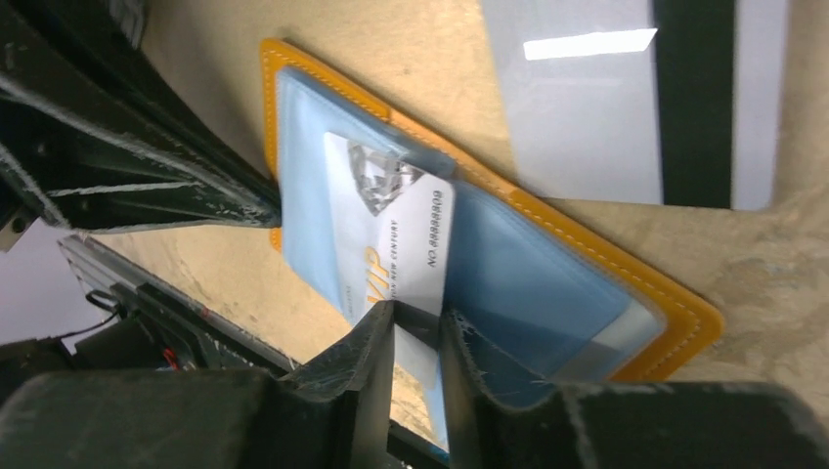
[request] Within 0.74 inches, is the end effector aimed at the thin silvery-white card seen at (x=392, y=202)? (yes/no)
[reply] no
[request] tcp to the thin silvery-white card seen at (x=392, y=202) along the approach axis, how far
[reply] 1.3 centimeters
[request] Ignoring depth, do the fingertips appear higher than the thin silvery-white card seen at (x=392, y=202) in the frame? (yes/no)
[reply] no
